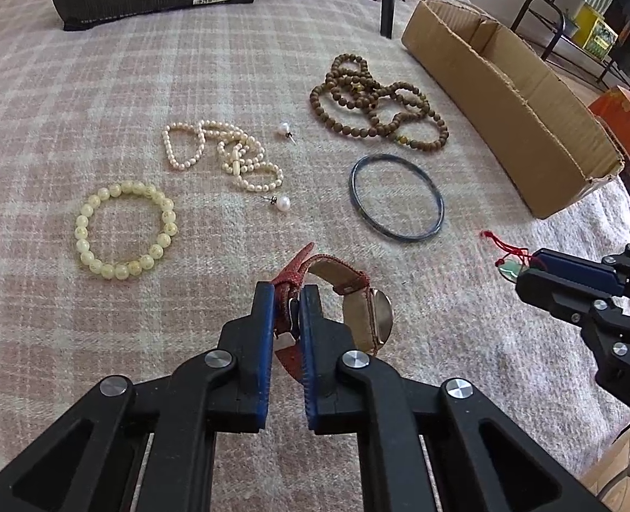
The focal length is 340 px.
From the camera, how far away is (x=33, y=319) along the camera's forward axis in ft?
0.423

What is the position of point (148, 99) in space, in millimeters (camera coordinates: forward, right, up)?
(205, -121, 112)

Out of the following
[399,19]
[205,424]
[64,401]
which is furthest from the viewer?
[399,19]

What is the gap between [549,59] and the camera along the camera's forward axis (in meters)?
1.499

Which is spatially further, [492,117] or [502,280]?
[492,117]

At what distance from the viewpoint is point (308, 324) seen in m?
0.099

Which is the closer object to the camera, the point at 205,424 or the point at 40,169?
the point at 205,424

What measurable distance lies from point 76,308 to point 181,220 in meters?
0.077

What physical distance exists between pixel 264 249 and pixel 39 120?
19.8 cm

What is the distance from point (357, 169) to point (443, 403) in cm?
17.2

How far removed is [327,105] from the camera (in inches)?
9.56

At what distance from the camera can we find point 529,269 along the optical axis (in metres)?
0.146

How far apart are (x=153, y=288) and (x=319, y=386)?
0.115m

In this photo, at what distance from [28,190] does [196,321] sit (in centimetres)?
14.0

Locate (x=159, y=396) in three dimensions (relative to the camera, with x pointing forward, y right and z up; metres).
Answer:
(0.072, -0.037, -0.036)

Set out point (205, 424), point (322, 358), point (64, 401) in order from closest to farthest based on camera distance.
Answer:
point (205, 424), point (322, 358), point (64, 401)

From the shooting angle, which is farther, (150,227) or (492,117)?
(492,117)

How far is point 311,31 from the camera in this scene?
0.970 feet

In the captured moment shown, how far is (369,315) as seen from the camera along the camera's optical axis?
0.504ft

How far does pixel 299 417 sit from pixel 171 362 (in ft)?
0.216

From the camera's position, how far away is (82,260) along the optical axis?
0.148 metres

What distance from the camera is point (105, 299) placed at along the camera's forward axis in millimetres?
147

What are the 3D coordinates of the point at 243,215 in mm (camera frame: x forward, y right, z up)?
(186, -40, 23)
